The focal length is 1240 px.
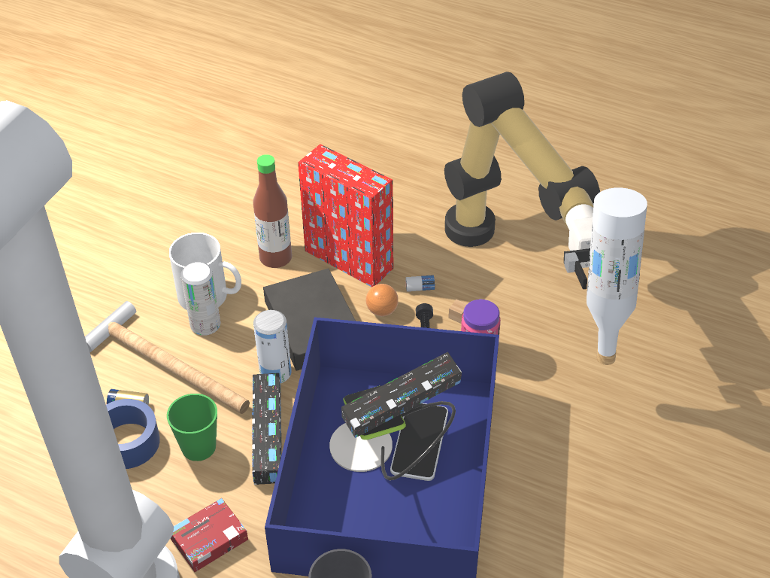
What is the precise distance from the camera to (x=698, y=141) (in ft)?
8.174

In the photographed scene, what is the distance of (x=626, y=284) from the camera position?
1845mm

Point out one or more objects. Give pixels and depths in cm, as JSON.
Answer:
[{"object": "bottle", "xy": [614, 263], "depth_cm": 182.0}]

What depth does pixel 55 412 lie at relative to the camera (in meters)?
1.444

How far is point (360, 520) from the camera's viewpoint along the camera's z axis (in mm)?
1883

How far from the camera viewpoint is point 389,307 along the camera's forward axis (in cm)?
214.0

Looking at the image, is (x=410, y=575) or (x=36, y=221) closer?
(x=36, y=221)

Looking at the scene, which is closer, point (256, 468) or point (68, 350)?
point (68, 350)

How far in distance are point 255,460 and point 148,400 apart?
236 mm

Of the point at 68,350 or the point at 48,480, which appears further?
the point at 48,480

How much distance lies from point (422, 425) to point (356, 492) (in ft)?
0.528

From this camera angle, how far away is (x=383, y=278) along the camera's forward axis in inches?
87.99

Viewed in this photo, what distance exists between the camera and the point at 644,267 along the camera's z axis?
225.0 centimetres

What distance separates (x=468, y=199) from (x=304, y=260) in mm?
318

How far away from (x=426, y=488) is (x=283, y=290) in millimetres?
458

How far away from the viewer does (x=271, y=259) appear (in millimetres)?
2242

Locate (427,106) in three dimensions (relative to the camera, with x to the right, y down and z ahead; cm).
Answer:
(8.8, -37.8, 257.6)

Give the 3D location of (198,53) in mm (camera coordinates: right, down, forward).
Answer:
(-408, -515, 2712)
